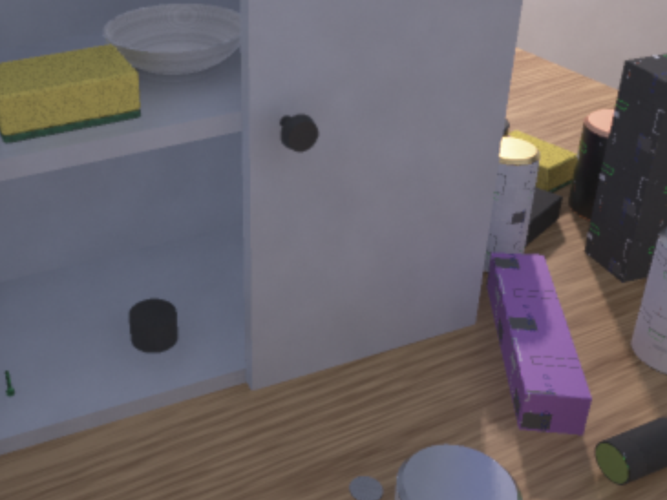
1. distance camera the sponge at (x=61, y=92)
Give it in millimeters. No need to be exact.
The sponge at (x=61, y=92) sits about 572 millimetres away.
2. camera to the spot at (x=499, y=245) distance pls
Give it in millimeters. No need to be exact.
That's 906 millimetres.
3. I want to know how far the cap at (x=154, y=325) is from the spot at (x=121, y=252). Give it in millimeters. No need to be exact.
Somewhere around 167 millimetres.
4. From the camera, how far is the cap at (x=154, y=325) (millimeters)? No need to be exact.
Approximately 760 millimetres.
